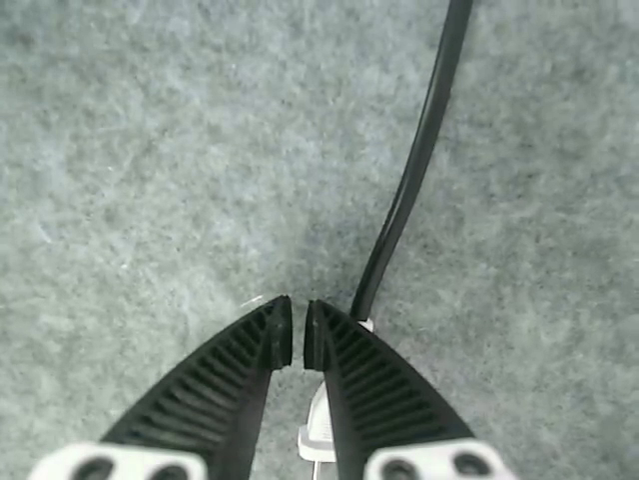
Not the pixel distance, the real one: how far is pixel (327, 457) from pixel (516, 183)?
About 9.2cm, straight-line.
Is pixel (484, 249) more in the foreground than pixel (196, 427)? Reply YES or NO.
NO
Can you tell how far pixel (516, 183) is from the camera?
Estimated at 12.4cm.
Estimate the camera's range to pixel (89, 257).
The depth is 12.4cm.
Pixel (573, 316) — depth?
It's roughly 13.1cm from the lens.
